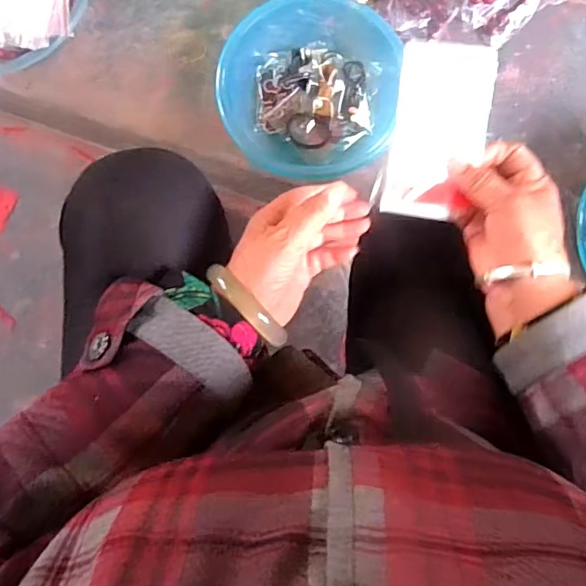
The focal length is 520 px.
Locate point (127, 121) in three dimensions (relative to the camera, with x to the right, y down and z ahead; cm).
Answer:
(-20.9, -22.2, 63.5)

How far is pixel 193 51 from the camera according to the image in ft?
2.129

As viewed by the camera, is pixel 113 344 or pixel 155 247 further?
pixel 155 247

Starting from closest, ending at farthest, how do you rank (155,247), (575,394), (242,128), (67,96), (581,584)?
(581,584), (575,394), (155,247), (242,128), (67,96)

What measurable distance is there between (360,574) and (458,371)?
238 millimetres

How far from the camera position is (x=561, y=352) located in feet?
1.103

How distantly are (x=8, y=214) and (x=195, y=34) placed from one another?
45.4 cm

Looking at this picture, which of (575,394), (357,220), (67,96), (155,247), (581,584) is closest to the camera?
(581,584)

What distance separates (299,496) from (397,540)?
0.044m

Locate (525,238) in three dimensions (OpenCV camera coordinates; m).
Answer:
(0.160, -0.040, 0.347)

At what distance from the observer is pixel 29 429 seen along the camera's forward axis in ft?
1.064

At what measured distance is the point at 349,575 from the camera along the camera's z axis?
0.681 feet

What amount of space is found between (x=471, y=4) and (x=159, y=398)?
592 mm

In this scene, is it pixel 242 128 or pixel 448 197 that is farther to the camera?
pixel 242 128

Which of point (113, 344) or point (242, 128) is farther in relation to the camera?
point (242, 128)

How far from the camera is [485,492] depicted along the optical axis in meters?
0.244

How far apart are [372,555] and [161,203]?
0.914 feet

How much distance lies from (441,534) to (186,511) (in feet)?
0.346

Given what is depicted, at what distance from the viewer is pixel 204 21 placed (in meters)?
0.658

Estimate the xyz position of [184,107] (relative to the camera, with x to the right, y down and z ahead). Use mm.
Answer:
(-138, -241, 636)

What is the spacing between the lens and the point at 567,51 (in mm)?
629

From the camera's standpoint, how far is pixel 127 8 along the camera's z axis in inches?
25.54

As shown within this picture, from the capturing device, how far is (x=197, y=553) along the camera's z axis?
0.224 m
